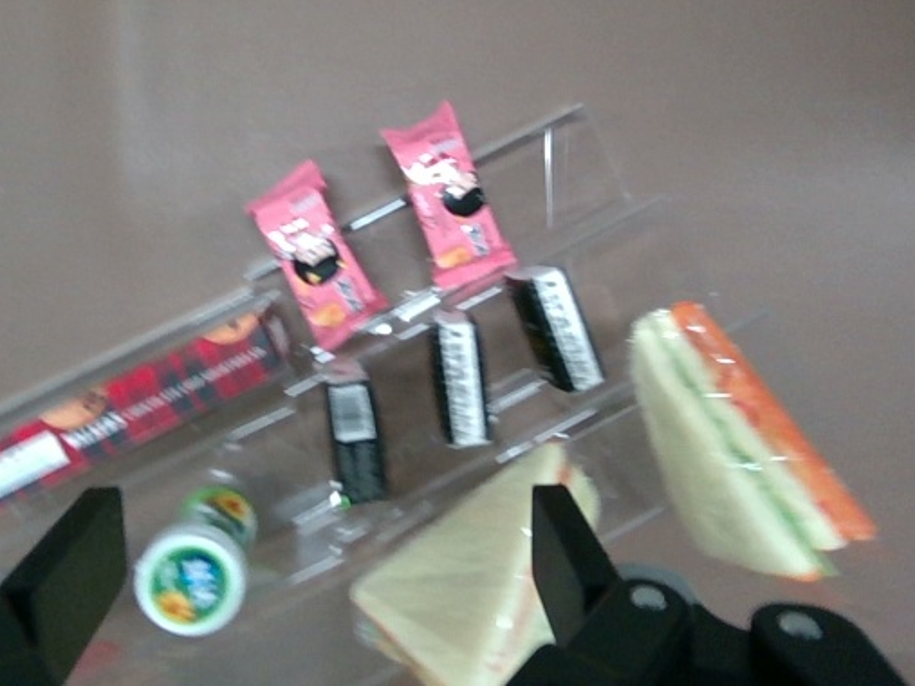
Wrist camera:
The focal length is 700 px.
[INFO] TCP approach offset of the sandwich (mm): 178
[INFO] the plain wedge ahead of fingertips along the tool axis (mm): 169
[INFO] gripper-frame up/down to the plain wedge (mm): 132 down
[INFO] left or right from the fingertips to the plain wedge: right
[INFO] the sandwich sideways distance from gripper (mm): 186 right
